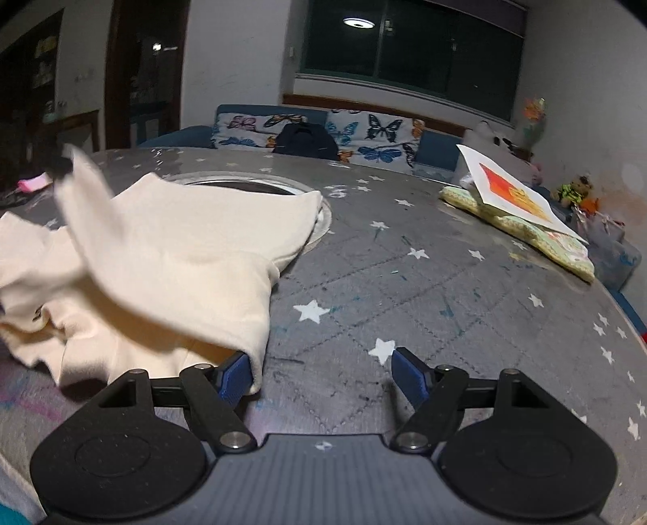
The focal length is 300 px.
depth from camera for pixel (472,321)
around 22.6 cm

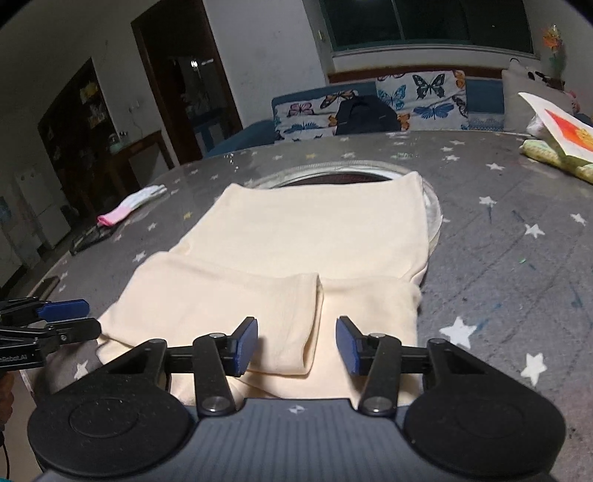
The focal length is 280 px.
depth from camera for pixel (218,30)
around 159.5 cm

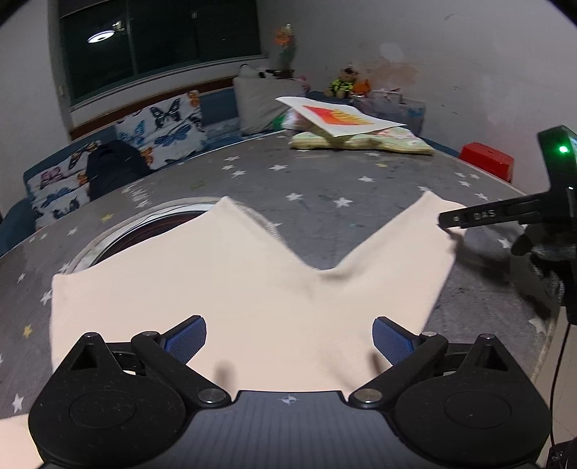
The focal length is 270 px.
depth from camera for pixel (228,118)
around 180.0 cm

